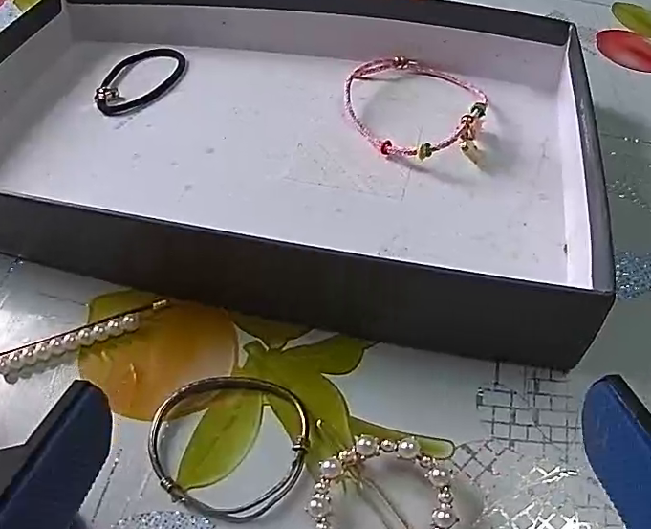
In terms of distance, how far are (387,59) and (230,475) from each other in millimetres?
218

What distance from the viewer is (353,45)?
29.2 centimetres

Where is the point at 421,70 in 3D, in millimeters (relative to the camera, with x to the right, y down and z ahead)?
(49, -99, 288)

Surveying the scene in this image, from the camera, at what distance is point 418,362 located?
0.611 feet

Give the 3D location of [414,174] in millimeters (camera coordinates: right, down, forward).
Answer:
(37, -37, 239)

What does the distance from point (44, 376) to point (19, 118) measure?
0.165 meters

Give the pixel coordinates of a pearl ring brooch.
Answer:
(387, 507)

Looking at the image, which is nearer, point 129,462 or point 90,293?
point 129,462

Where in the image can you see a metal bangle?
(234, 450)

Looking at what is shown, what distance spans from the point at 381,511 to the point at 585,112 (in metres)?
0.163

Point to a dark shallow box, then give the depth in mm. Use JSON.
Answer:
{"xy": [272, 268], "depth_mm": 173}

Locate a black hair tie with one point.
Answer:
[141,81]

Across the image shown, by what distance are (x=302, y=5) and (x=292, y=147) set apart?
8.8 centimetres

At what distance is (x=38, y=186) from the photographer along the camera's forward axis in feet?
0.796

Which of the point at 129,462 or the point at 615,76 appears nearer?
the point at 129,462

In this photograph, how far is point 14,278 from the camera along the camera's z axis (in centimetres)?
21.1

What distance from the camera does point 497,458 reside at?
0.163 metres

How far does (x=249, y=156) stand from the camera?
24.8 cm

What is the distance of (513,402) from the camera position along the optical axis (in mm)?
175

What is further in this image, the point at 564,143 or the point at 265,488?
the point at 564,143

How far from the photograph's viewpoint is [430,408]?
0.175 meters

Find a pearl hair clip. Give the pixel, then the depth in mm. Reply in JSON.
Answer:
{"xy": [69, 340], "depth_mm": 188}

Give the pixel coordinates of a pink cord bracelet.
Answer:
(418, 112)
